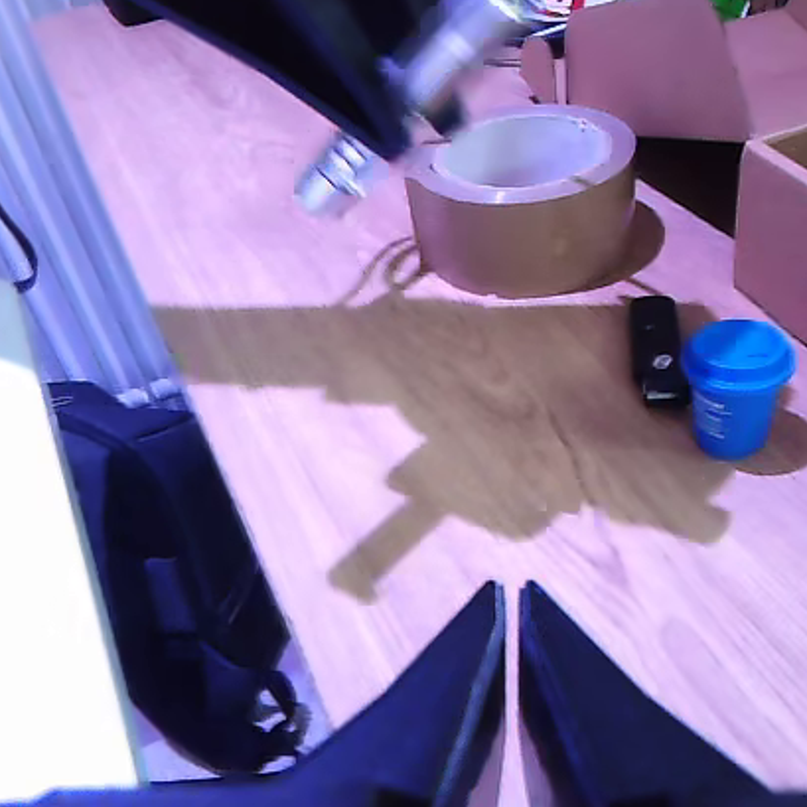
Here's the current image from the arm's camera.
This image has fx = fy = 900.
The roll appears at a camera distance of 15.3 inches.
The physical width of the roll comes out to 4.1 inches.
